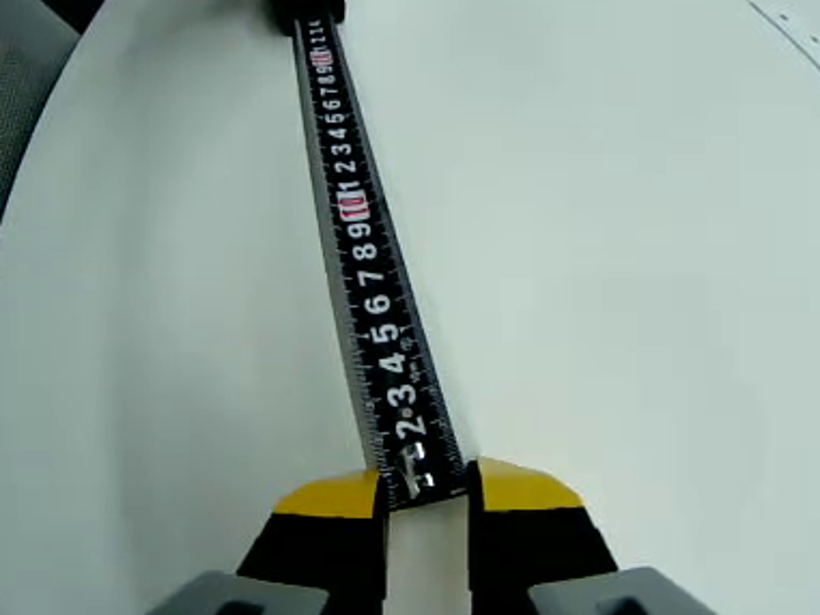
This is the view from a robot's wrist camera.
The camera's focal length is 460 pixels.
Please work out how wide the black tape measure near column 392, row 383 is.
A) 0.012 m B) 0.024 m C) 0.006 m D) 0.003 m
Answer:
B)
